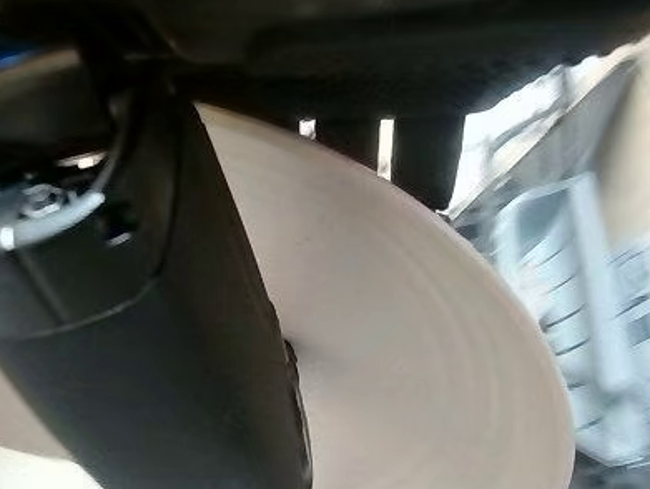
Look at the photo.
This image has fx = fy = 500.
nearest to cam (the surface at (x=364, y=343)|the surface at (x=64, y=336)):
the surface at (x=64, y=336)
the surface at (x=325, y=122) vs the surface at (x=424, y=474) farther:
the surface at (x=424, y=474)
measured depth of the surface at (x=394, y=281):
10.3 centimeters
the surface at (x=424, y=474) ↔ the surface at (x=193, y=474) distance:
9.0 centimeters
the surface at (x=428, y=418) depth:
13.1 centimeters
the surface at (x=193, y=474) distance from viewpoint:
7.4 centimeters
